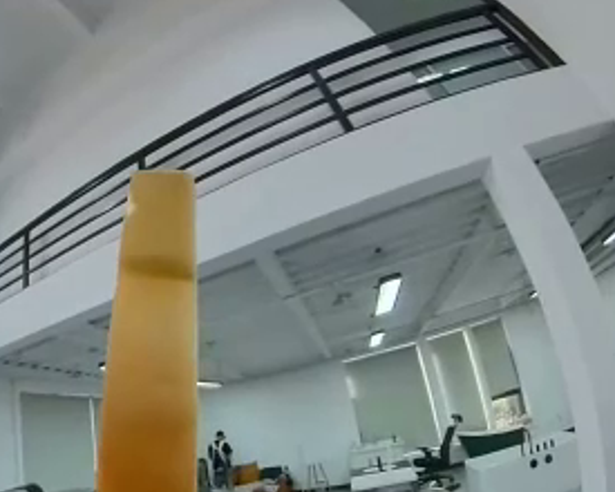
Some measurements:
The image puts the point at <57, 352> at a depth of 3.1 metres.
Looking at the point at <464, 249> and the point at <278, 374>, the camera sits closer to the point at <464, 249>.
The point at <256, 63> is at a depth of 2.9 metres.
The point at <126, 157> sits 2.8 metres from the camera.
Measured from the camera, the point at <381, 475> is 3.6 metres away.
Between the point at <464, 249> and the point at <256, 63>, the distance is 2.7 metres.
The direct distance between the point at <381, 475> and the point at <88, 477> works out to 4.2 metres.
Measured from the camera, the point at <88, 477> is 3.6 metres away.
